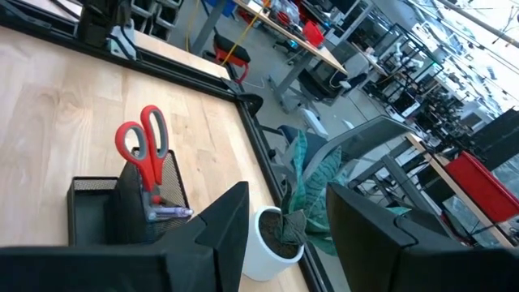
Input: The gripper should point straight at the white pot at (263, 264). How far must it move in each in-plane direction?
[A] 1 cm left, then 24 cm down
[B] 1 cm left, then 24 cm up
Output: [A]
Input: Please say if the red-handled scissors at (148, 161) is on the left or right of the tool.
[A] left
[B] right
Output: [A]
Input: Tell me whether the jaws would still fall short of the red-handled scissors at (148, 161) once pushed 8 cm along their axis.
[A] No
[B] Yes
Output: [B]
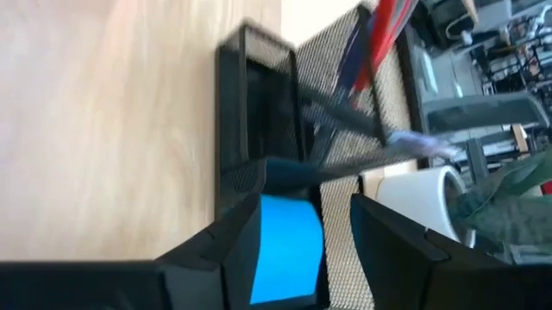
Input: Please say if the white pot at (410, 192) is on the left or right of the tool.
[A] left
[B] right
Output: [B]
Input: Tell me whether the jaws would still fall short of the white pot at (410, 192) once pushed 7 cm along their axis.
[A] No
[B] Yes
Output: [B]
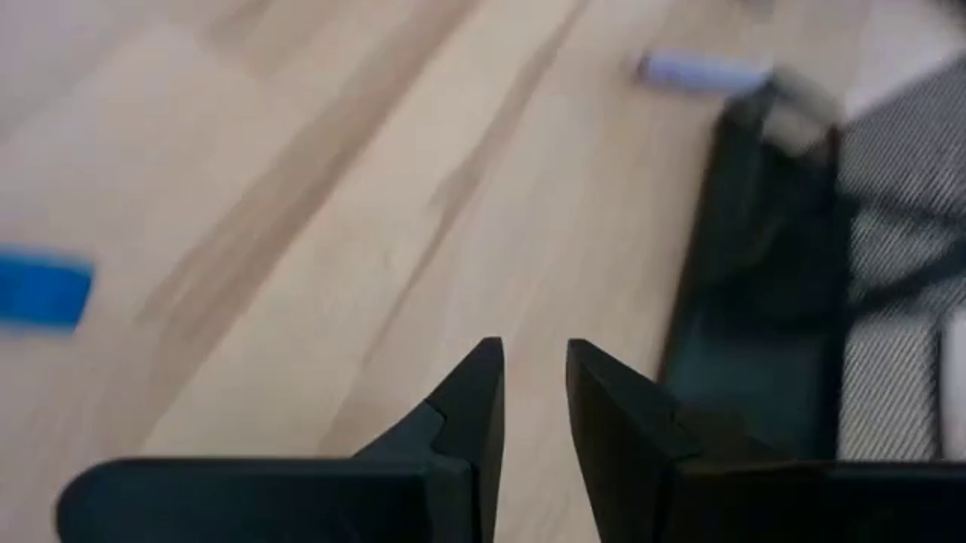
Input: Please say if the blue marker at (46, 279) is on the left or right of the tool.
[A] left
[B] right
Output: [A]
Input: Tell me whether the jaws would still fall short of the blue marker at (46, 279) once pushed 4 cm along their axis.
[A] Yes
[B] No
Output: [A]
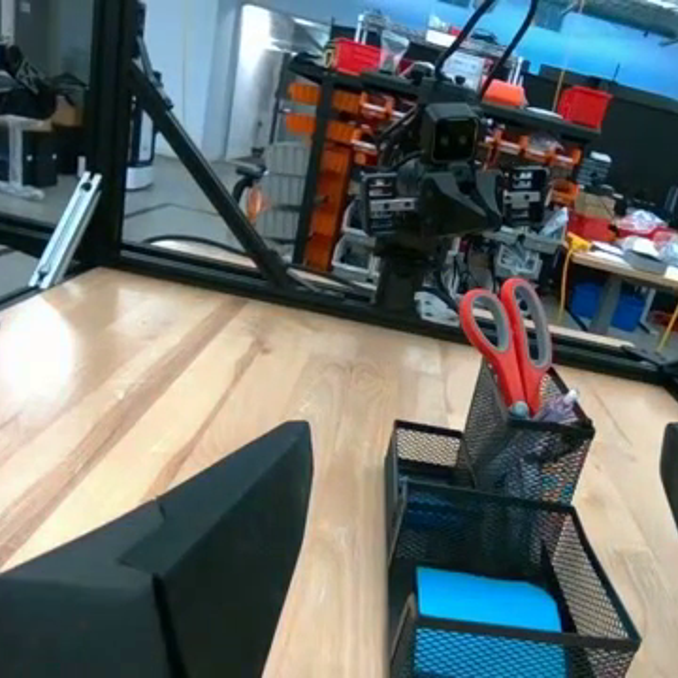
Input: Please say if the red-handled scissors at (520, 368) is on the left or right of the tool.
[A] left
[B] right
Output: [B]
Input: Tell me whether the jaws would still fall short of the red-handled scissors at (520, 368) once pushed 40 cm along their axis.
[A] No
[B] Yes
Output: [A]
